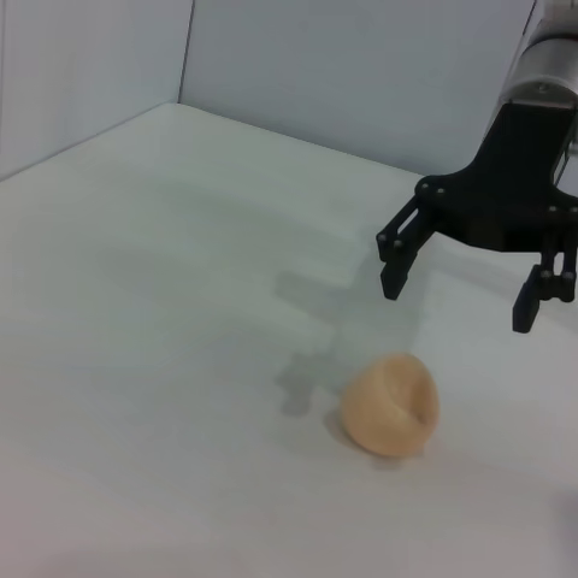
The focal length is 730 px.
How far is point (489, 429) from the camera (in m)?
0.490
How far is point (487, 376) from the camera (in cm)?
54.5
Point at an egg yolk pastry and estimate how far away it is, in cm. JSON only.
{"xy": [389, 406], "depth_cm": 42.8}
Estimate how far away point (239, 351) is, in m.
0.510
